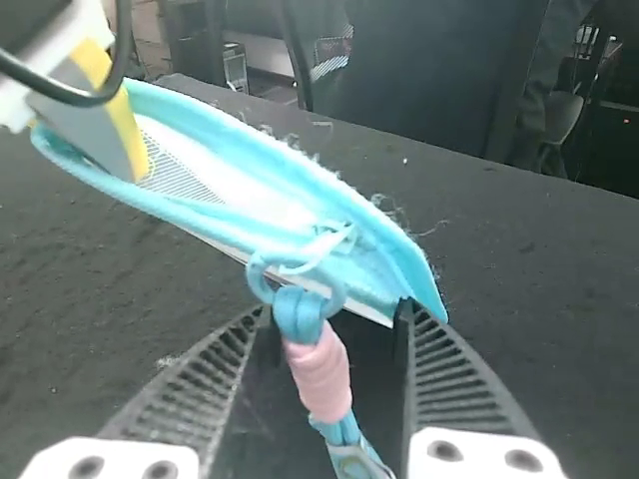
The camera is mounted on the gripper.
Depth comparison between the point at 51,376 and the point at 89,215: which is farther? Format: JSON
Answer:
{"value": "point at 89,215"}
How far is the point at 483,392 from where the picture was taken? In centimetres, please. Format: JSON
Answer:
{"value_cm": 9.3}
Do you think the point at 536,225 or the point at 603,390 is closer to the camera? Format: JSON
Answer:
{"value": "point at 603,390"}
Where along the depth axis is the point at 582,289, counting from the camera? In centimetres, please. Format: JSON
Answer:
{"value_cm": 29.2}
